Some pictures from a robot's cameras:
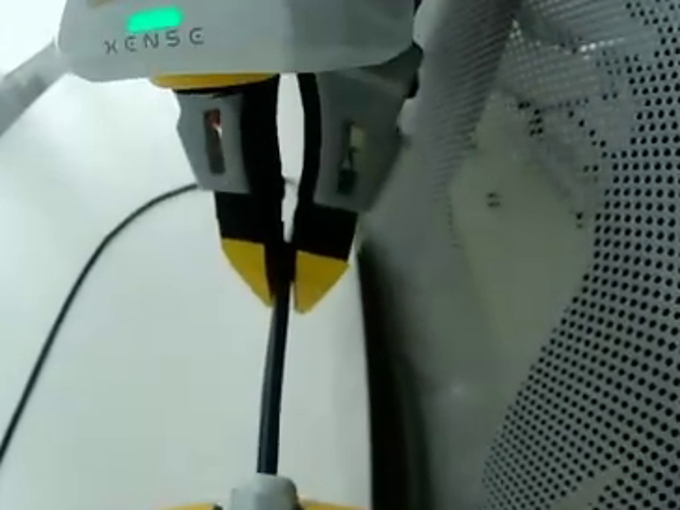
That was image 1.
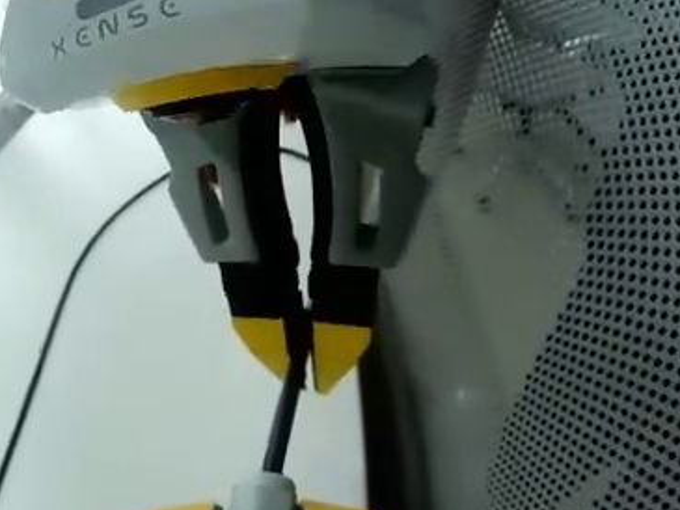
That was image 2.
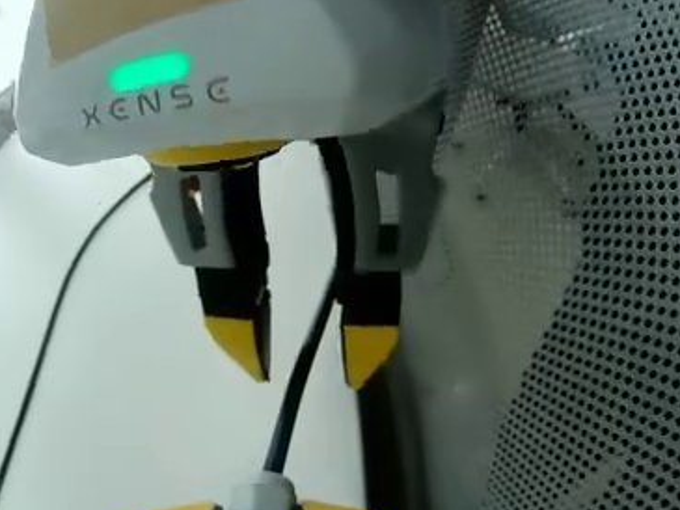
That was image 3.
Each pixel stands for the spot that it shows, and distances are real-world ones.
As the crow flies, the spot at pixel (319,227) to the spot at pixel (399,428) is 16.8 centimetres.
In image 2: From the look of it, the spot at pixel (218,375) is 23.9 centimetres from the camera.
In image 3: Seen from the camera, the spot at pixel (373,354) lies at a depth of 14.0 centimetres.
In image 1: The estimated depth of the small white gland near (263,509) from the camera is 8.6 centimetres.
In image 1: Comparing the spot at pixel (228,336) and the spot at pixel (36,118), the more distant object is the spot at pixel (36,118).
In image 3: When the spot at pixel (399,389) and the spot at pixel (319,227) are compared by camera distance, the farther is the spot at pixel (319,227).
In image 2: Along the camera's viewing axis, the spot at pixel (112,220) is 40.5 centimetres out.
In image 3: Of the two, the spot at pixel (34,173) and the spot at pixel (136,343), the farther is the spot at pixel (34,173).
